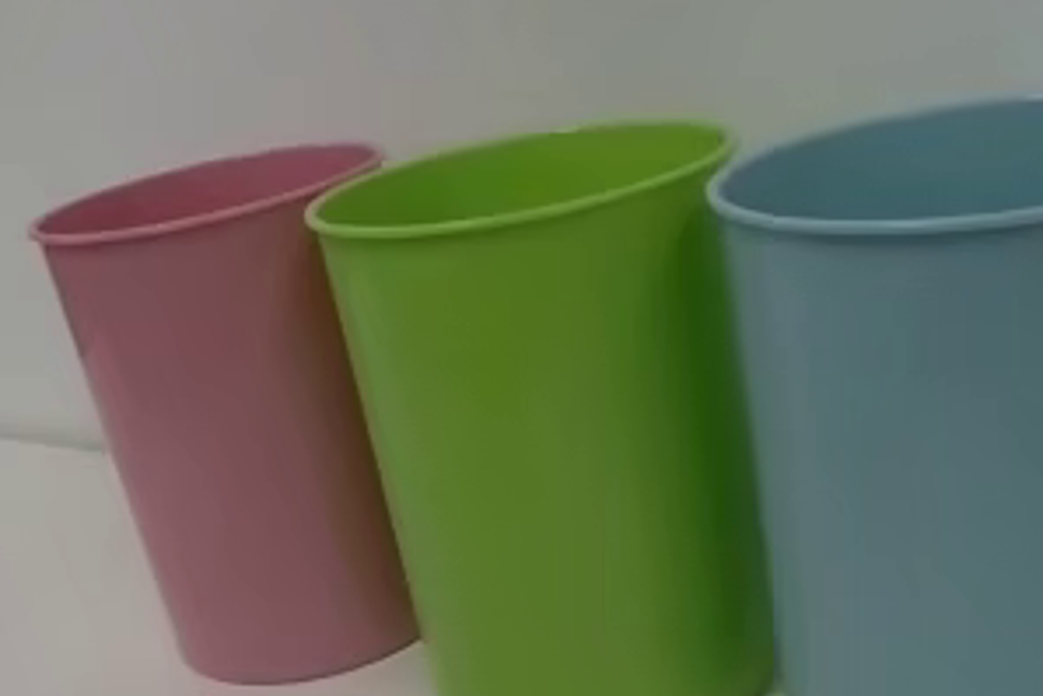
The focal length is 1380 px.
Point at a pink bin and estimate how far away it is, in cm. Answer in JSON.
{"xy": [211, 341], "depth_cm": 58.9}
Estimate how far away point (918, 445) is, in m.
0.395
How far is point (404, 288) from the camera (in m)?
0.483
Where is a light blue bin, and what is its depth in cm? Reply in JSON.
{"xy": [1002, 435], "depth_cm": 38.3}
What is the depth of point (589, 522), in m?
0.506
